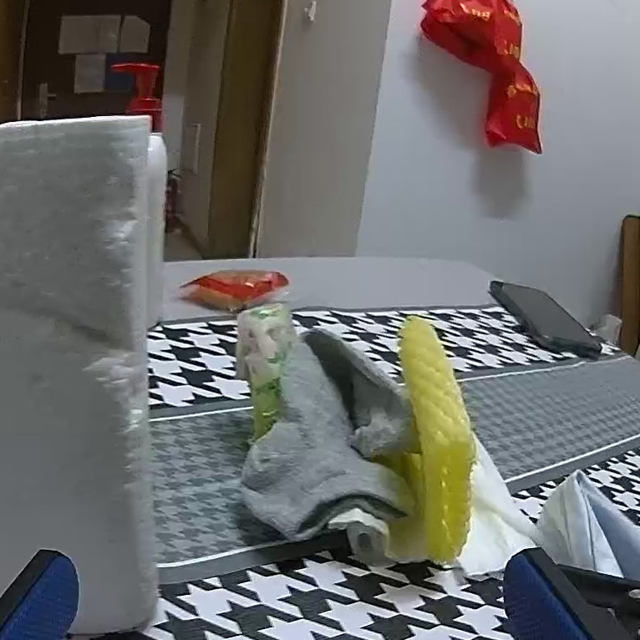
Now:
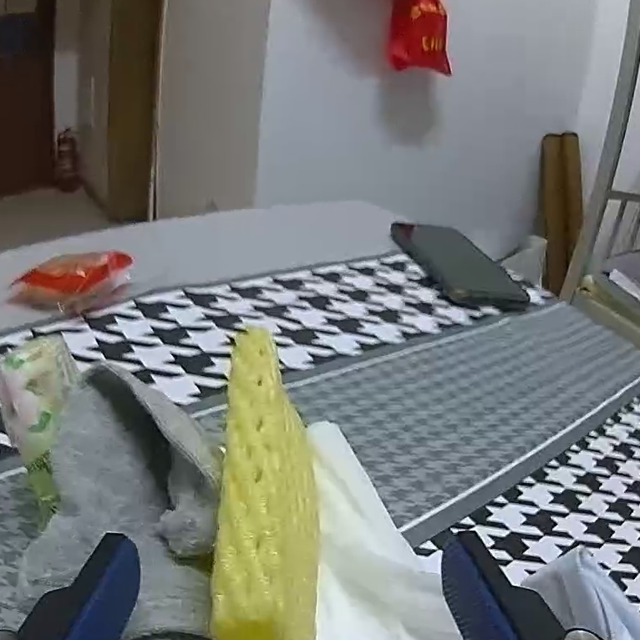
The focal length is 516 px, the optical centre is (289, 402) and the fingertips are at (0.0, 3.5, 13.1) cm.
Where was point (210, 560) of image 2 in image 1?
[396, 456]
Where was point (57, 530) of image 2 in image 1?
[283, 429]
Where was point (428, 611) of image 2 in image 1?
[521, 522]
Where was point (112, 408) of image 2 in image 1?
[319, 360]
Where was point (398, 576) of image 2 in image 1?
[503, 500]
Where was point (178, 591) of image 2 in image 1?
[371, 474]
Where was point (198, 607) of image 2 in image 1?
[385, 486]
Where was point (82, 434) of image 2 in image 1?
[304, 370]
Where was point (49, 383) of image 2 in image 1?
[280, 334]
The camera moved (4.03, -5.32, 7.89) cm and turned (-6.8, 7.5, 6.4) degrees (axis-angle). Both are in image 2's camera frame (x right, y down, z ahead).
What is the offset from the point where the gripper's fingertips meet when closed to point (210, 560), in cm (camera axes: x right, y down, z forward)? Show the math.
Match in image 1: (396, 456)
Lens distortion: small
Without the rotation = (396, 456) rotated by (6.8, -7.5, -6.4) degrees = (329, 386)
Parallax in y = 386 − 560 = -174 px
Pixels from centre = 386 − 402 = -16 px
Depth = (focal length × move down − pixels from centre × move ahead) / parallax = (516 × (-5.32) − (-16) × 7.89) / (-174) = (-2745.12 − (-126.24)) / (-174) = -2618.88 / (-174) = 15.1 cm
Right of the camera ≈ -2.4 cm
Down from the camera ≈ 4.8 cm
From the fingertips = (right, down, depth) − fingertips = (-2.4, 4.8, 15.1) − (0.0, 3.5, 13.1) = (-2.4, 1.3, 2.0) cm
Would the fingertips close on that exact spot? no
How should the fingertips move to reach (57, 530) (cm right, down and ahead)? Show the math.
Match in image 1: (283, 429)
Lens distortion: too large to triangulate
Depth ≈ 14.6 cm
Right of the camera ≈ -7.2 cm
Down from the camera ≈ 4.0 cm
From the fingertips = (right, down, depth) − fingertips = (-7.2, 4.0, 14.6) − (0.0, 3.5, 13.1) = (-7.2, 0.5, 1.5) cm
Would the fingertips close on that exact spot? no
